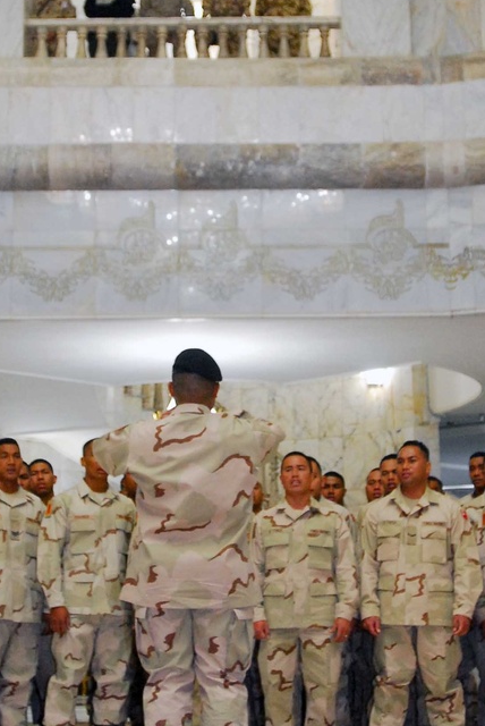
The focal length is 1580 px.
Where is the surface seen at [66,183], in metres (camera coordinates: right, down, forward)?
(-1.29, -1.32, 11.51)

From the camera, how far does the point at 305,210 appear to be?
11.6 meters

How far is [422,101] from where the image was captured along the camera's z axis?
11.7 metres

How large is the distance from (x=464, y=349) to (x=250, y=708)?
19.0ft

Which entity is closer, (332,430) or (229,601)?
(229,601)

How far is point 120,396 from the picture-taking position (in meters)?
14.9

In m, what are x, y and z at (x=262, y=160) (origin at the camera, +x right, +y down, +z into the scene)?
(0.15, -1.49, 11.55)

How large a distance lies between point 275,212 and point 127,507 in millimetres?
4489

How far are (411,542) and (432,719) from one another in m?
0.80

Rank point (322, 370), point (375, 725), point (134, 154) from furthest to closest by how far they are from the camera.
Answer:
point (322, 370)
point (134, 154)
point (375, 725)

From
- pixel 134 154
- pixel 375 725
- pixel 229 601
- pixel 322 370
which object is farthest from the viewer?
pixel 322 370

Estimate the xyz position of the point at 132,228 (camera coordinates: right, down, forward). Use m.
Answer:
(-0.81, -0.98, 11.51)

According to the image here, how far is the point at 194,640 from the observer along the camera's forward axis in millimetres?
5458

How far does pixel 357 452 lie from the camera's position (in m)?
13.7

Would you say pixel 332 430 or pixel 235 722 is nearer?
pixel 235 722

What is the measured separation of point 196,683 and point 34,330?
22.0 ft

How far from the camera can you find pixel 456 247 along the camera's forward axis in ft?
37.8

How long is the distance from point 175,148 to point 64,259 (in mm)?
1154

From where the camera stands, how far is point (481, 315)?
11518 millimetres

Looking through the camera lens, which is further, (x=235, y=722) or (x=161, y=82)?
(x=161, y=82)

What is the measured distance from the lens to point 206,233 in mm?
11527

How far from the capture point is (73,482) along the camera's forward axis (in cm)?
1713

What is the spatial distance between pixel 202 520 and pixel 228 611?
33 centimetres
